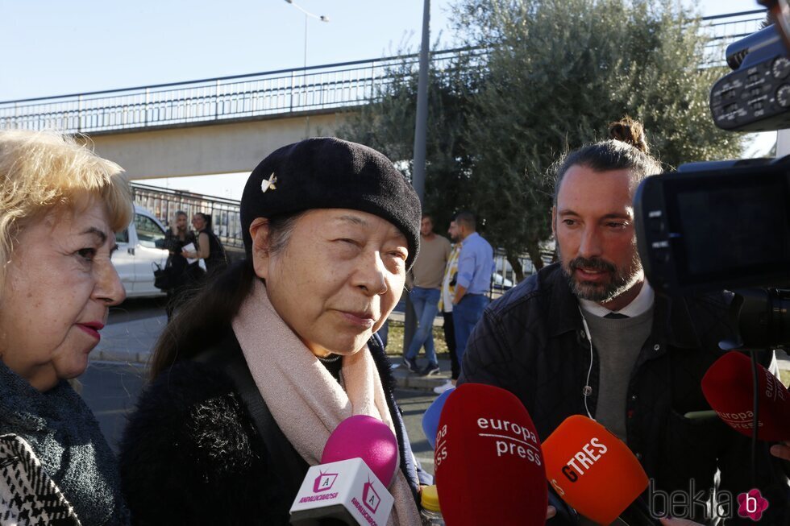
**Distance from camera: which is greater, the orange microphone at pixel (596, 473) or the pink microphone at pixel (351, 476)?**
Measured from the camera, the farther of the orange microphone at pixel (596, 473) and the pink microphone at pixel (351, 476) is the orange microphone.

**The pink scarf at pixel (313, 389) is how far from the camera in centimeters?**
The pink scarf at pixel (313, 389) is at a depth of 123.2 cm.

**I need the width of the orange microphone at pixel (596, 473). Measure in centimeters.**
The estimated width of the orange microphone at pixel (596, 473) is 9.0 cm.

